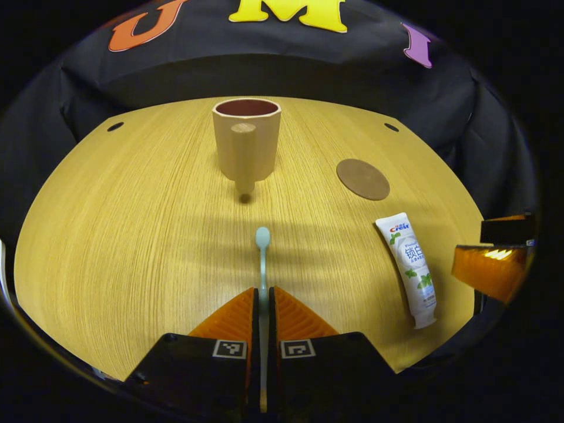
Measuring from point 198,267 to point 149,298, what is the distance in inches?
2.58

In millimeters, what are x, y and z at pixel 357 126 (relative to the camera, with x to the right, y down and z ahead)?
(188, -236, 389)

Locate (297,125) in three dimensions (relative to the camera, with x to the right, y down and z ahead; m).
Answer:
(0.035, -0.197, 0.342)

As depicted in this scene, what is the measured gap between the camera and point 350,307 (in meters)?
0.151

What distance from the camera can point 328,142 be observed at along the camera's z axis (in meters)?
0.314

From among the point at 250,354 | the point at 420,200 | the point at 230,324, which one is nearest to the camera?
the point at 250,354

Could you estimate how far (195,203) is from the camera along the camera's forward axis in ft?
0.662

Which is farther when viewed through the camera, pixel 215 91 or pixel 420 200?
pixel 215 91

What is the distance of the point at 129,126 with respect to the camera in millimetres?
314

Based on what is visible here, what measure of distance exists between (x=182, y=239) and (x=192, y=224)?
2.3cm

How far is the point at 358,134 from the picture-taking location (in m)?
0.356

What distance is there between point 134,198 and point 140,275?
0.120 meters

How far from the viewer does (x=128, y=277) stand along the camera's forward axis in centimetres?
13.4

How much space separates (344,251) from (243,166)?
141 millimetres

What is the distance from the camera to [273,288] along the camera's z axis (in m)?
0.138

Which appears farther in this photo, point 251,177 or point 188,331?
point 251,177

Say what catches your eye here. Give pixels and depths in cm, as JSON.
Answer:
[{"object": "toothpaste", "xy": [411, 264], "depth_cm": 15.8}, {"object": "toothbrush", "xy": [262, 259], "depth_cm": 16.2}, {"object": "desktop", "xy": [126, 235], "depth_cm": 16.1}, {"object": "cup", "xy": [247, 140], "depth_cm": 14.6}, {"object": "coaster", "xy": [362, 179], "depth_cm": 26.0}]

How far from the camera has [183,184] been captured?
21.7 cm
